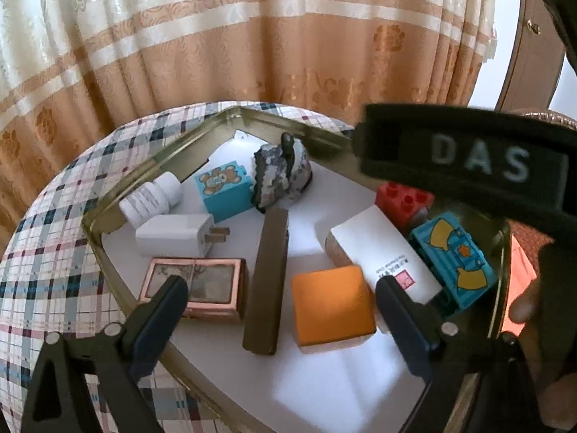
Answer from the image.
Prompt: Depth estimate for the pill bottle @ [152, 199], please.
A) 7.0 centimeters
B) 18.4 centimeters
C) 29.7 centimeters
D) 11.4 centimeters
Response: B

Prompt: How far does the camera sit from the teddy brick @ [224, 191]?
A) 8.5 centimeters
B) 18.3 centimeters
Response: B

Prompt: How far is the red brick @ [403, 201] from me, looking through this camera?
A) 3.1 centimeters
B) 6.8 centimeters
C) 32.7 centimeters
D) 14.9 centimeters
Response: D

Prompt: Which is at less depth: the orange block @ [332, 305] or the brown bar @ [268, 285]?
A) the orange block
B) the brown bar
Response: A

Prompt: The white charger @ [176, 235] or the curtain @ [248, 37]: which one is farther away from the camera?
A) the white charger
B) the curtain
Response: B

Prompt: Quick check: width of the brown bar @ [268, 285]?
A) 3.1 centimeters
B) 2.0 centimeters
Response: B

